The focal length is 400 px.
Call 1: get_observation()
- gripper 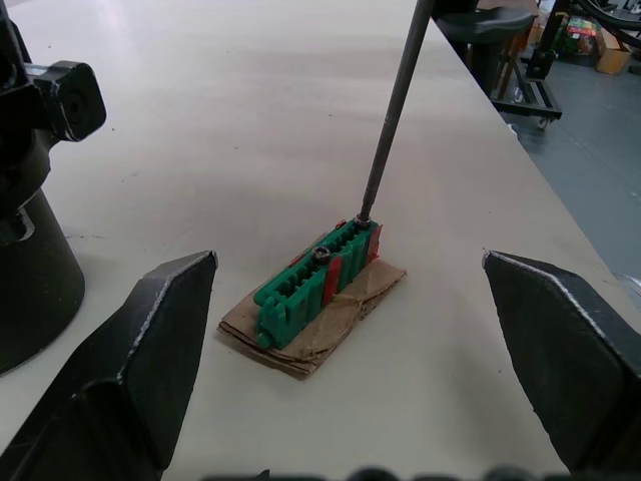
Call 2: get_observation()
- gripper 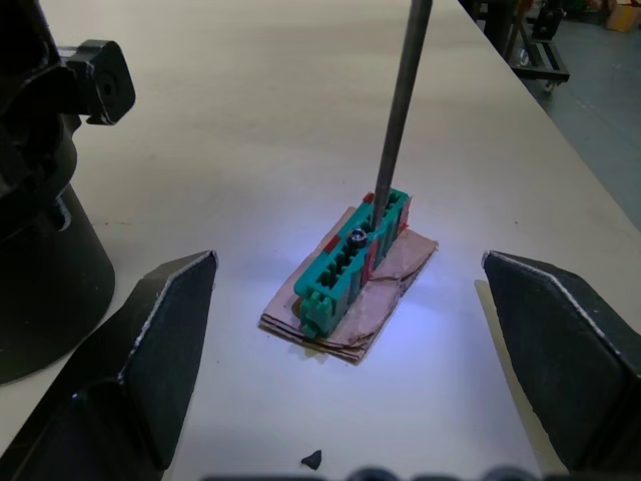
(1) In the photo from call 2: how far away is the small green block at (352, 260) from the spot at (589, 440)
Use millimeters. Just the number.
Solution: 57
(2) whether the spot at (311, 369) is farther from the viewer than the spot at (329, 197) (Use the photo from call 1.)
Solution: Nope.
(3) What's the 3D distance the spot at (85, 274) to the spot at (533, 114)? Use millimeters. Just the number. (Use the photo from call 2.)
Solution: 186
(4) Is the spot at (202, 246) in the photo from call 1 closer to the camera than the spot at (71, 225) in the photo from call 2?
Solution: Nope.
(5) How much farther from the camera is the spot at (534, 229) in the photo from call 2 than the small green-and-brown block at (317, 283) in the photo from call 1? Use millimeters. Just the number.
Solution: 23
